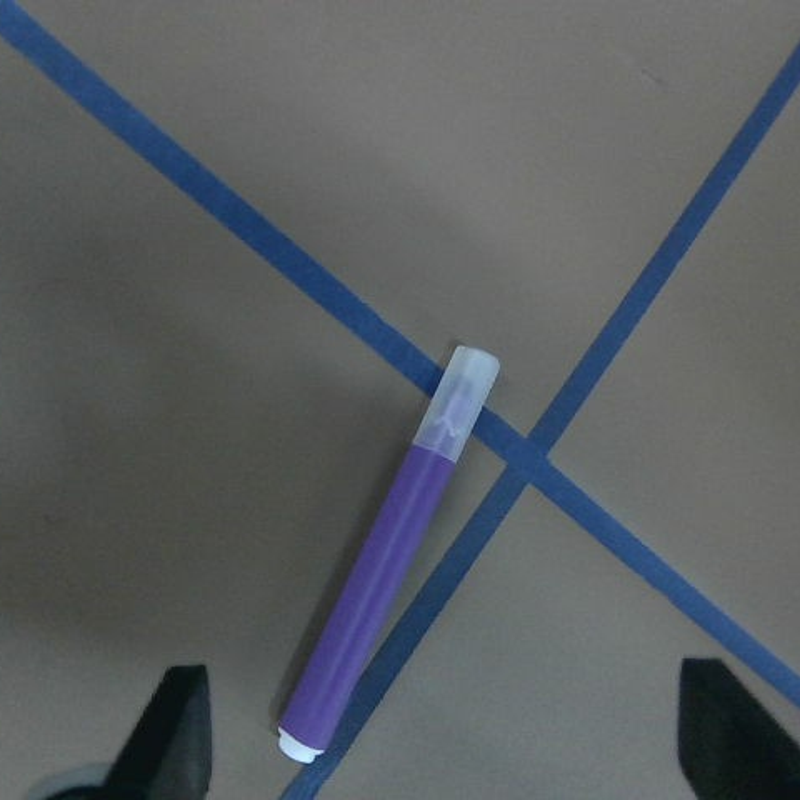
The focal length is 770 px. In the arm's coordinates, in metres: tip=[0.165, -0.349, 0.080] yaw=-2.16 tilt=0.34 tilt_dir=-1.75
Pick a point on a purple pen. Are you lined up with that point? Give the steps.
Purple pen: at (305, 725)
Going straight down, the gripper lands at: (342, 598)
Gap right in the picture: about -0.012 m
Gap up in the picture: about -0.036 m
Picture right, in the arm's axes = (cos(yaw), sin(yaw)) = (cos(-2.16), sin(-2.16)) = (-0.556, -0.831)
Picture up, in the arm's axes = (-sin(yaw), cos(yaw)) = (0.831, -0.556)
Move = gap right * picture right + gap up * picture up = -0.012 * (-0.556, -0.831) + (-0.036) * (0.831, -0.556) = (-0.023, 0.030) m
Goal = tip + move = (0.165, -0.349) + (-0.023, 0.030) = (0.142, -0.319) m
Distance to move = sqrt((-0.023)^2 + 0.030^2) = 0.038 m
Lined up (within 0.02 m)? 0.038 >= 0.02, so no
